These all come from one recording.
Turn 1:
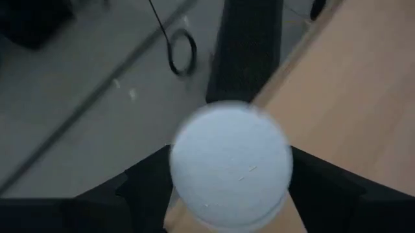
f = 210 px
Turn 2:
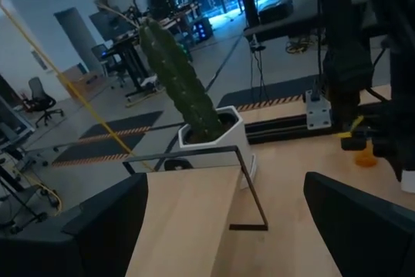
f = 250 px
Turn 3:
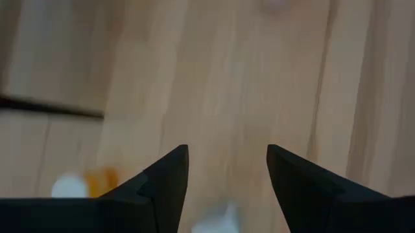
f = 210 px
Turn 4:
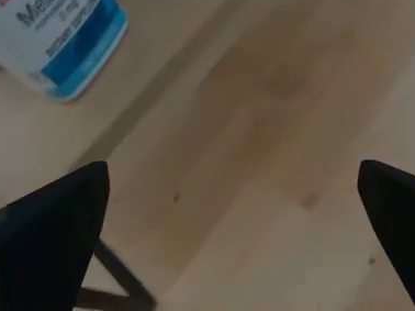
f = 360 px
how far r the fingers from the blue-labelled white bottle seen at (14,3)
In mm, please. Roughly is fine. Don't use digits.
Eighty-eight millimetres.
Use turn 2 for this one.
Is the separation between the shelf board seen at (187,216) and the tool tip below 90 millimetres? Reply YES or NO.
NO.
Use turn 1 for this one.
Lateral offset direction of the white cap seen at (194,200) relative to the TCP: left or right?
Left.
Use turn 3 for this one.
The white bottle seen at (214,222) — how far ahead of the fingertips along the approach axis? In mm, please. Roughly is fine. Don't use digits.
One hundred six millimetres.
